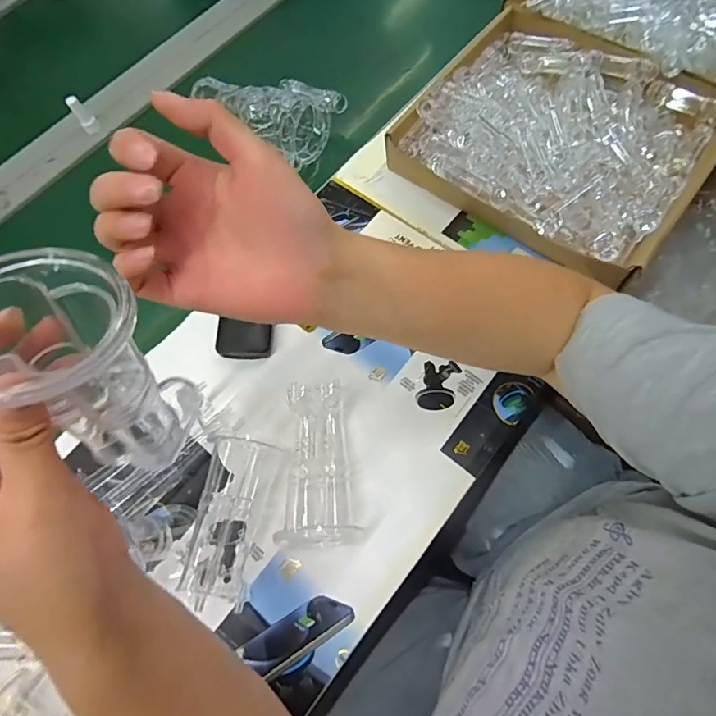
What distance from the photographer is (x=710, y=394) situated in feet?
0.77

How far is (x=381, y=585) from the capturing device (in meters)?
0.40

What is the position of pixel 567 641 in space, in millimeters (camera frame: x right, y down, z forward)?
(122, 164, 277)

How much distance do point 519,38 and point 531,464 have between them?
53.6cm

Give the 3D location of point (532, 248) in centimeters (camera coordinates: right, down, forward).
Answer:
(18.7, -11.9, 48.4)

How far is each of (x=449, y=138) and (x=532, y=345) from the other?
272mm

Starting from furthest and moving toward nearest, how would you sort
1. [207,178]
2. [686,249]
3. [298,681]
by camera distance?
[686,249] → [298,681] → [207,178]

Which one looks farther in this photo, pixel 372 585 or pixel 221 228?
pixel 372 585

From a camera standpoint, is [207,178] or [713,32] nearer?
[207,178]

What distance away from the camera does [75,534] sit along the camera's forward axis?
0.19 metres

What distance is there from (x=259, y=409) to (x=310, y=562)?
0.15 m

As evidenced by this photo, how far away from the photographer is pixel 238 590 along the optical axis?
0.40 metres

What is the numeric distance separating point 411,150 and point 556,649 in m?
0.48

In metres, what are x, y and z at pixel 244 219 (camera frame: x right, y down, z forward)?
(-0.057, -0.070, 0.232)

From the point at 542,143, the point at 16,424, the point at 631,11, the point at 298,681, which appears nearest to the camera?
the point at 16,424

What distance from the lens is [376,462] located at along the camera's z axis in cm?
43.7

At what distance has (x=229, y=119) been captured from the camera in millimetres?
214

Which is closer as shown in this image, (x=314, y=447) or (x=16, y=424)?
(x=16, y=424)

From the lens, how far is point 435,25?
33.31 inches

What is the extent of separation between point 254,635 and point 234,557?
0.212 ft

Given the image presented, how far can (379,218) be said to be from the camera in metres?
0.54

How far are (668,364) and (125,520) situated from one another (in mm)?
421

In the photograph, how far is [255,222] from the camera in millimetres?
232
